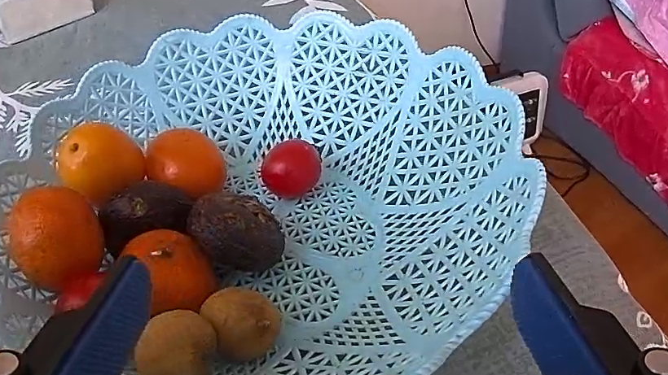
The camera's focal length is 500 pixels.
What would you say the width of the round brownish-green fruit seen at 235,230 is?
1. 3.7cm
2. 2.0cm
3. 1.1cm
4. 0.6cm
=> 1. 3.7cm
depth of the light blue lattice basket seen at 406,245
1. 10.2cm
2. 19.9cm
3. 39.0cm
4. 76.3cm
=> 2. 19.9cm
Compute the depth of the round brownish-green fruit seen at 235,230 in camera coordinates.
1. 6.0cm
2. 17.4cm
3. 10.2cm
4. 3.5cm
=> 2. 17.4cm
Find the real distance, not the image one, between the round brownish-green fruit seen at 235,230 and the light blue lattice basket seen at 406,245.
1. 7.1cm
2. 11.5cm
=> 1. 7.1cm
